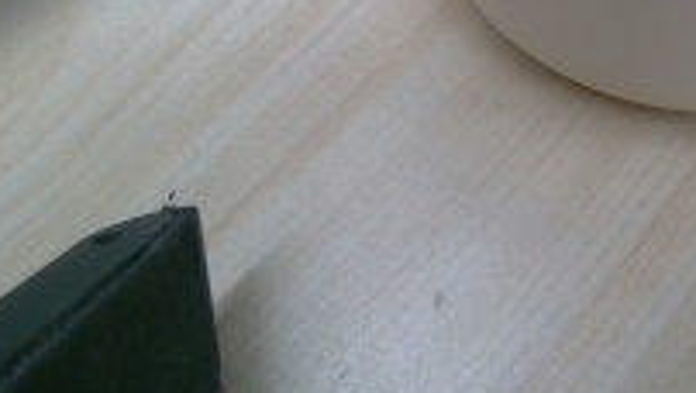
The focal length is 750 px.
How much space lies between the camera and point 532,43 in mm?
110

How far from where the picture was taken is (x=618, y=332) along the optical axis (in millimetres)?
95

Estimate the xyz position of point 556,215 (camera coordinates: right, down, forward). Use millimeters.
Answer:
(30, 3, 103)

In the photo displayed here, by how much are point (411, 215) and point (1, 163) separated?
0.201 ft

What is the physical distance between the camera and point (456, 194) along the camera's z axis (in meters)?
0.11

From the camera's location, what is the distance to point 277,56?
4.84 inches

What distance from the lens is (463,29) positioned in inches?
4.72

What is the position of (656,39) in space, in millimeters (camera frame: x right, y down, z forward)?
(41, -21, 93)

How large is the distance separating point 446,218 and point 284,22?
0.145 feet

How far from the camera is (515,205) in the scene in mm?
105

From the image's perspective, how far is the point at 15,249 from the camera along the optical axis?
11.5 cm

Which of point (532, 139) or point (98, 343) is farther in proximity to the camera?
point (532, 139)

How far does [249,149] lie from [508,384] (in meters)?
0.05

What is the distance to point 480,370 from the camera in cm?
9.6

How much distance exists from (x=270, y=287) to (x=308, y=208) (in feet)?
0.04

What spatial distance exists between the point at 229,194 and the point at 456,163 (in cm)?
3.3

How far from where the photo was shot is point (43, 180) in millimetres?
120

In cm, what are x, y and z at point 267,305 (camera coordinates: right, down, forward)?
(-1.0, 1.5, 10.5)

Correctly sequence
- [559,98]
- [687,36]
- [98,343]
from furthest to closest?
[559,98]
[687,36]
[98,343]

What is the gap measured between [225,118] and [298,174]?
0.01 metres

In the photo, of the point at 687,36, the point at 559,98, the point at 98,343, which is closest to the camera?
the point at 98,343

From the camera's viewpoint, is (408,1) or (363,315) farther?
(408,1)

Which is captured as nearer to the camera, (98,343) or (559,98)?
(98,343)
